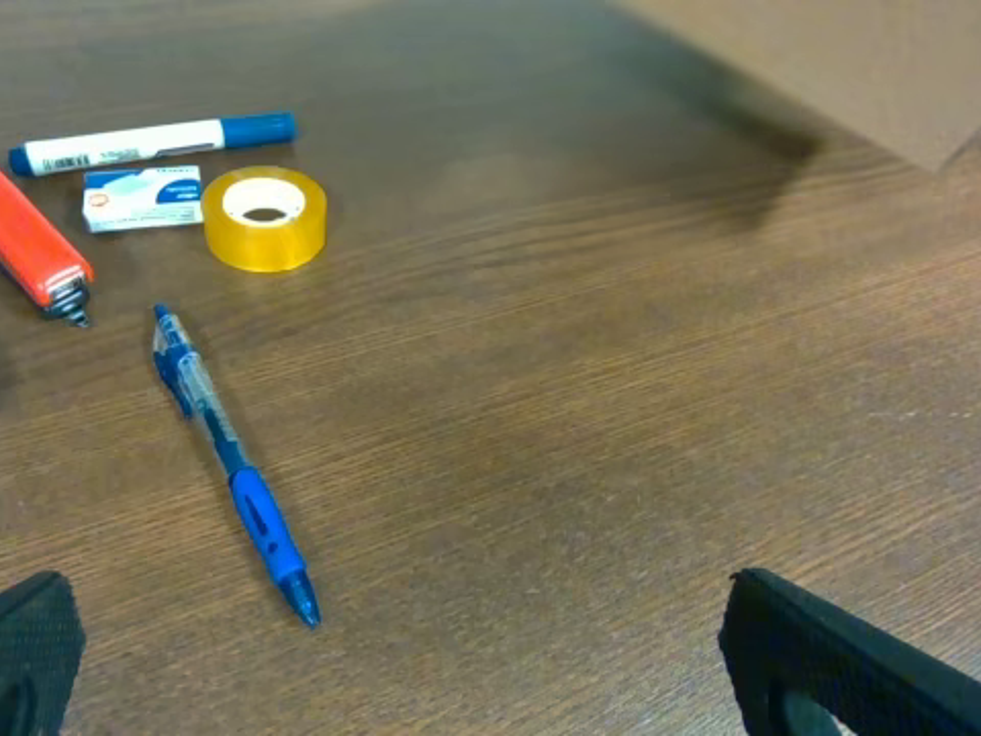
closer to camera: the yellow tape roll or the blue pen at pixel (x=178, y=364)?
=> The yellow tape roll and the blue pen at pixel (x=178, y=364) differ in depth, and the closer of them is the blue pen.
Would the yellow tape roll go between two walls 3.5 centimetres apart? True or false?
=> false
I'm wondering how far the yellow tape roll at pixel (x=266, y=203) is from the blue cap at pixel (x=252, y=129).
=> The blue cap at pixel (x=252, y=129) and the yellow tape roll at pixel (x=266, y=203) sit about 5.9 centimetres from each other.
